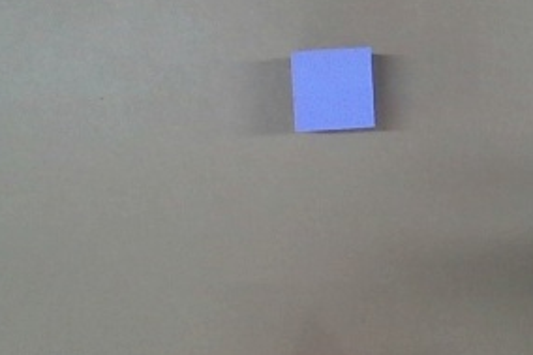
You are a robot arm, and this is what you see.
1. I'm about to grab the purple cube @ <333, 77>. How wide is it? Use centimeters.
5.9 cm
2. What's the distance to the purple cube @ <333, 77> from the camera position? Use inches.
21.6 in
